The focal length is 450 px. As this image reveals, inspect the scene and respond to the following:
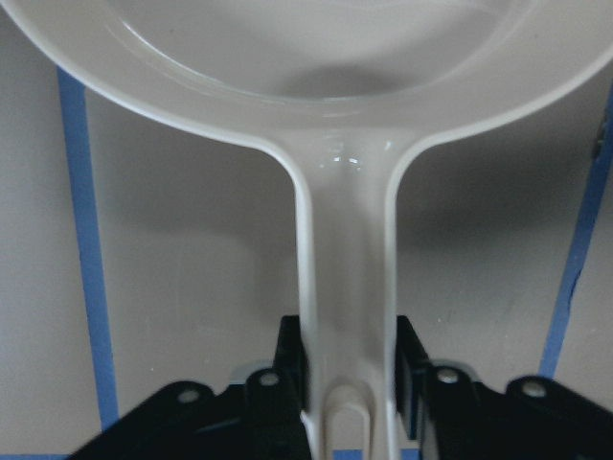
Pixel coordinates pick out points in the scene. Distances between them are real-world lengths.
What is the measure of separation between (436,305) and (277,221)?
9.3 cm

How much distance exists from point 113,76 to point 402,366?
128mm

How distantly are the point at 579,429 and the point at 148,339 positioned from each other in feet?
0.637

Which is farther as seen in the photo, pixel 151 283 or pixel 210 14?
pixel 151 283

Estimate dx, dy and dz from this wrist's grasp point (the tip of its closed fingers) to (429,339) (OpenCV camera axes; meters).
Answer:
(0.049, 0.020, 0.078)

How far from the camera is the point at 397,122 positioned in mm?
157

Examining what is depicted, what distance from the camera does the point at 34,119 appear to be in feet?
0.620

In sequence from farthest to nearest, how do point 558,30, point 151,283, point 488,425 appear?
1. point 151,283
2. point 558,30
3. point 488,425

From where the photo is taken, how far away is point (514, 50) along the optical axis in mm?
171

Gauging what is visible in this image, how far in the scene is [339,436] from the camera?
156mm

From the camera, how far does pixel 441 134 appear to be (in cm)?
13.9

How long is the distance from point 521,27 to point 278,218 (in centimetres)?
12.7

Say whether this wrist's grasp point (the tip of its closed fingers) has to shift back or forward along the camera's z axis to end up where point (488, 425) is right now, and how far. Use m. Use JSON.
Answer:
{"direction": "back", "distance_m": 0.073}

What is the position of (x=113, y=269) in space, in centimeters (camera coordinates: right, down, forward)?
(-9.6, 1.9, 21.3)

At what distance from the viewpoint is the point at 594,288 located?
23.5 centimetres

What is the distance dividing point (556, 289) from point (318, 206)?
158 mm

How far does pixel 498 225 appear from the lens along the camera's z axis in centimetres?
22.0

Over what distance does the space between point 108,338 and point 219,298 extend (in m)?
0.060

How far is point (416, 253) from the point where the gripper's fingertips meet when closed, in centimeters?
7.8

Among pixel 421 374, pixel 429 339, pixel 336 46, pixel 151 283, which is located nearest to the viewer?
pixel 421 374

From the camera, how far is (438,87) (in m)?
0.185

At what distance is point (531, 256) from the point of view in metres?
0.226

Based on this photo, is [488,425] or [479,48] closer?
[488,425]

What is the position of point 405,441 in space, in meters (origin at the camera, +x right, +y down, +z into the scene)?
(0.049, 0.114, 0.241)

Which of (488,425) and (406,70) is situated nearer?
(488,425)

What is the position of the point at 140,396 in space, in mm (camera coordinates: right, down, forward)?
(-92, 88, 236)

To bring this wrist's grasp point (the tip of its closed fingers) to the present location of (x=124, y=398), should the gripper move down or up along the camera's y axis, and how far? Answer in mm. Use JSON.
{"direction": "down", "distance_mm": 51}
